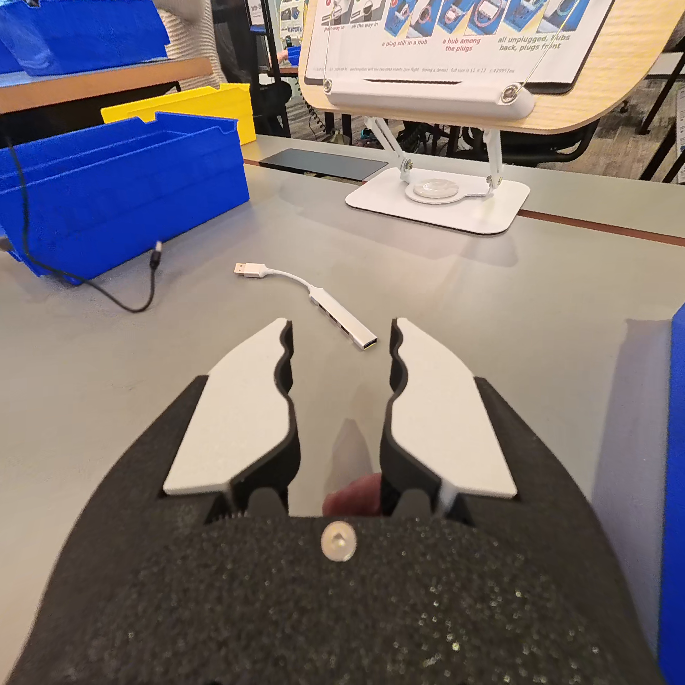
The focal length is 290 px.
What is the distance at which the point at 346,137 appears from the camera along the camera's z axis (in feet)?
8.813

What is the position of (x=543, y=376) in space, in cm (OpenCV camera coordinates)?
(14.3, 2.4, 20.4)

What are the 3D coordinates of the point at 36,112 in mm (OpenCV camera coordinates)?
(-576, -433, 541)

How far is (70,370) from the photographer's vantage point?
24.3 cm

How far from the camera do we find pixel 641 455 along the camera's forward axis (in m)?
0.165

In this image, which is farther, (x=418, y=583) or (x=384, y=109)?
(x=384, y=109)

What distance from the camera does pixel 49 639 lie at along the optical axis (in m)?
0.042

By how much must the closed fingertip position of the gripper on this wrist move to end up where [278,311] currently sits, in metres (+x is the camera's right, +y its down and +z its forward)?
(-0.061, -0.019, 0.130)

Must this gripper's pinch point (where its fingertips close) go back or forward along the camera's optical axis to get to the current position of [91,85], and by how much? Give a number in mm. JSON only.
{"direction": "forward", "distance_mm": 417}

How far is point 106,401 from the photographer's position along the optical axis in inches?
8.60

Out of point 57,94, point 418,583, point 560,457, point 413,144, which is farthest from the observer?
point 413,144

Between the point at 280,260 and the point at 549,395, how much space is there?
0.936 ft

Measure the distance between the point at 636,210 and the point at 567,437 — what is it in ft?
1.166

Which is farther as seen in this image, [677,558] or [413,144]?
[413,144]

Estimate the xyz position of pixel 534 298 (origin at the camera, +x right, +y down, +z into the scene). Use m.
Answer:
(0.174, -0.040, 0.260)

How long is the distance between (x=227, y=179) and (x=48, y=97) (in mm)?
444

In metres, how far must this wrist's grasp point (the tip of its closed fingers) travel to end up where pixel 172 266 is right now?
0.294

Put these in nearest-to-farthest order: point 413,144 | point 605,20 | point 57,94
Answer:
point 605,20 < point 57,94 < point 413,144

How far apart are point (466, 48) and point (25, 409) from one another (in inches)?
18.22

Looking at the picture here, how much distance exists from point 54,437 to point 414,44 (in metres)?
0.444

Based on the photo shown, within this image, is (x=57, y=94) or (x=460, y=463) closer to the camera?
(x=460, y=463)

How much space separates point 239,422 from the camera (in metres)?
0.075

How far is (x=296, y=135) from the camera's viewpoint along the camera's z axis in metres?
3.021

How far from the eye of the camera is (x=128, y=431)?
7.87 inches

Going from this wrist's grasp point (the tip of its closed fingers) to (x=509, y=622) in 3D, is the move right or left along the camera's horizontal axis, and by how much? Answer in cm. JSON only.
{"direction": "right", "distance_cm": 2.4}

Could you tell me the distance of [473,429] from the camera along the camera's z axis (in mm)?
74

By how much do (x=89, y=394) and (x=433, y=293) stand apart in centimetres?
30.2
